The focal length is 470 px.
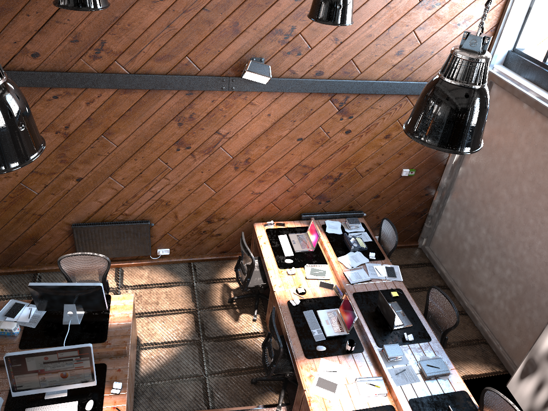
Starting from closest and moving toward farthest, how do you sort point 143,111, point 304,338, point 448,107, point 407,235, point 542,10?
1. point 448,107
2. point 304,338
3. point 143,111
4. point 542,10
5. point 407,235

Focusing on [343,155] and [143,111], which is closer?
[143,111]

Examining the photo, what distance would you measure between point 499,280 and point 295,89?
12.2 feet

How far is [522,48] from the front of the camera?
245 inches

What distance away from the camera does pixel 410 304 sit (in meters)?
5.91

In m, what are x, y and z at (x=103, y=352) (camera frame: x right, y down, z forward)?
(-1.72, 1.48, 4.77)

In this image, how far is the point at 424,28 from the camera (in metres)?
5.84

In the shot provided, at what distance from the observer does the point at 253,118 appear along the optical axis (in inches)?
238

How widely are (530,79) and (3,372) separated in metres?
6.75

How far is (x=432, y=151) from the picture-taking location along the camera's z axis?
23.0 ft

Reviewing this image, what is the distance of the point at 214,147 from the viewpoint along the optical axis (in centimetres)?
616

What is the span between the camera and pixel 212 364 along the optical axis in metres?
5.75

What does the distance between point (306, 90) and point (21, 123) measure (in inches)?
170

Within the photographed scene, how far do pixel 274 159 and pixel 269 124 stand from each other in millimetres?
547

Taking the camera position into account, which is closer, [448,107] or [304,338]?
[448,107]

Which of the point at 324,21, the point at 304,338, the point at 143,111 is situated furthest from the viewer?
the point at 143,111

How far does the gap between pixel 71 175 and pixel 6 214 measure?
1019 millimetres

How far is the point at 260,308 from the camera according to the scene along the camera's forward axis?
657cm

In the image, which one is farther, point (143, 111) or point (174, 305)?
point (174, 305)

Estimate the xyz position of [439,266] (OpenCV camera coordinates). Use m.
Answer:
(2.64, 0.97, 7.58)

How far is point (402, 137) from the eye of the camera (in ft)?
22.1

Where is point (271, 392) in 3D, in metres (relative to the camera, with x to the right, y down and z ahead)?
(-0.03, 2.18, 5.54)

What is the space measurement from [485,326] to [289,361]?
3046mm
